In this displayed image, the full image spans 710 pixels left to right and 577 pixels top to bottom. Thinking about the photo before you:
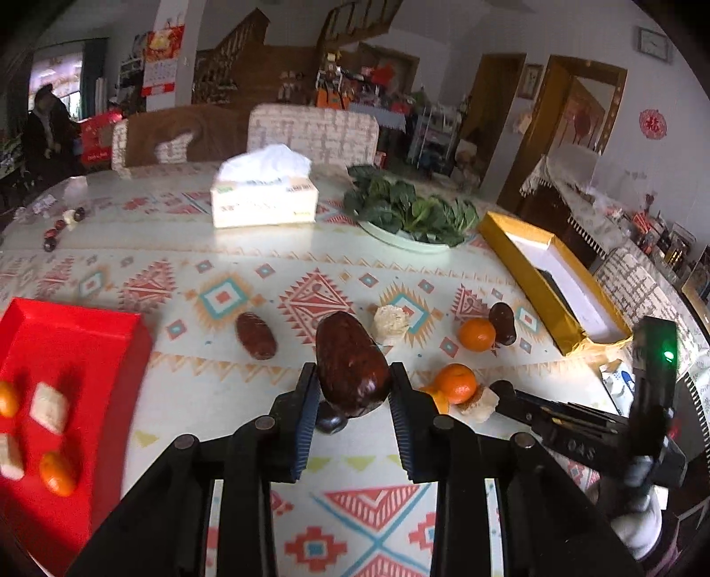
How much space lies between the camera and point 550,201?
4.268 ft

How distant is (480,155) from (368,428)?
145.37 inches

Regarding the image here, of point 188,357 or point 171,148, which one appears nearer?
point 188,357

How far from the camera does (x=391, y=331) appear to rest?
0.755 feet

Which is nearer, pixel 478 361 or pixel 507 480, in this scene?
pixel 507 480

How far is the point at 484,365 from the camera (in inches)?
9.74

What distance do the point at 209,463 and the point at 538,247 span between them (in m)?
0.676

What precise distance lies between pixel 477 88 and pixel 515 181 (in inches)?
68.05

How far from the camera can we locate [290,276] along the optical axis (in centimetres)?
28.6

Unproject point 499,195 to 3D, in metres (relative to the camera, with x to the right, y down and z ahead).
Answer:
(1.580, -1.123, 2.512)

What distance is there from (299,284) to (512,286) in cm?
31.2

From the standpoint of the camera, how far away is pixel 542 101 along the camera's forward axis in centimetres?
162.6

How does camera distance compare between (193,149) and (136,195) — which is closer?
(136,195)

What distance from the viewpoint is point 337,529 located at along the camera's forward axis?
0.126 metres

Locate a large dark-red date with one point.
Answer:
(351, 366)

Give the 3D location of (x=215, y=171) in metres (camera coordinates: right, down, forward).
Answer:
(-0.289, -0.266, 0.474)

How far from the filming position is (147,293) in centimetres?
22.4

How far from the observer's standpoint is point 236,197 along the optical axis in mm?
298

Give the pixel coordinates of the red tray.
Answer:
(67,355)
